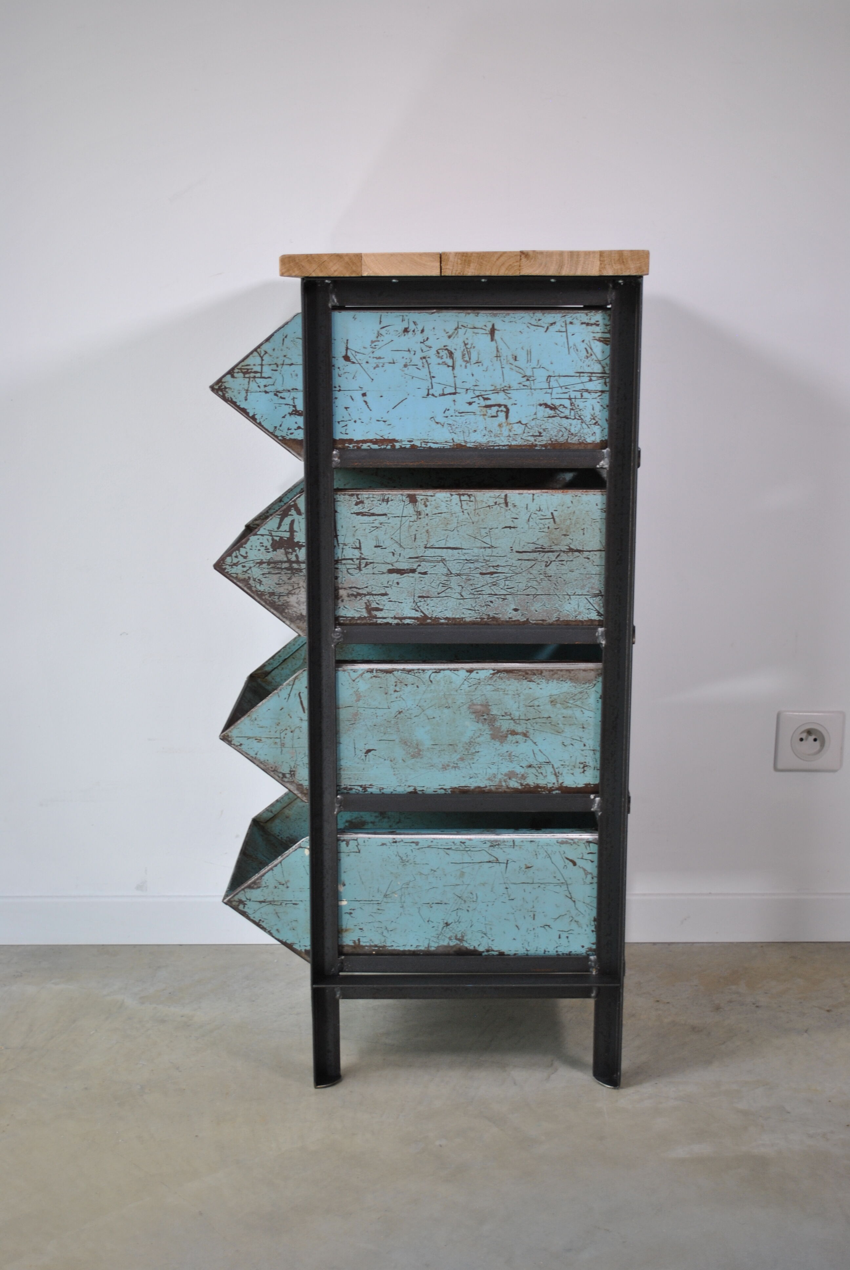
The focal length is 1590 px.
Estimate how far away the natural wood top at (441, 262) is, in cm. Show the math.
Edge pixels: (279, 265), (649, 262)
Actual span ~ 41.8 cm
Span in pixels = sqrt((649 - 279)**2 + (265 - 262)**2) = 370 px
Depth = focal length * actual span / span in pixels = 1590 * 41.8 / 370 = 179.6 cm
